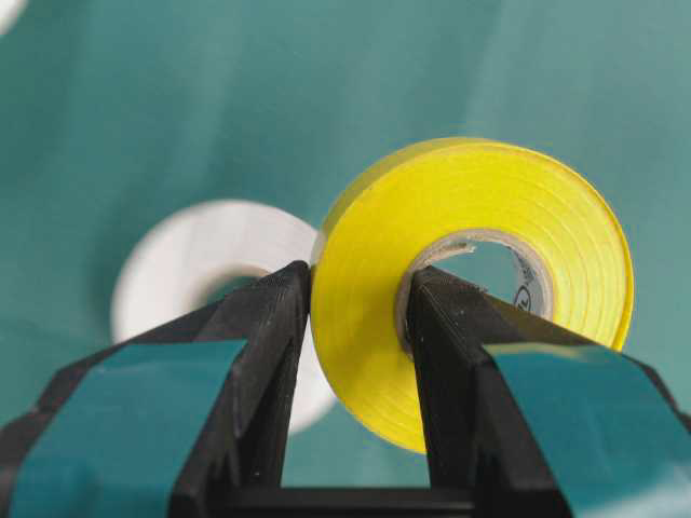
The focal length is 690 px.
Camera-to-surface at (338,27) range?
9.4 in
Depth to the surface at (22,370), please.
8.8 in
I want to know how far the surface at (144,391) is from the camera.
3.2 in
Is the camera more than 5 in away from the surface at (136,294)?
yes
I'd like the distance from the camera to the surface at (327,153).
9.5 in
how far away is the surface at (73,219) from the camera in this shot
8.8 in
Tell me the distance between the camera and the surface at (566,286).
5.5 in
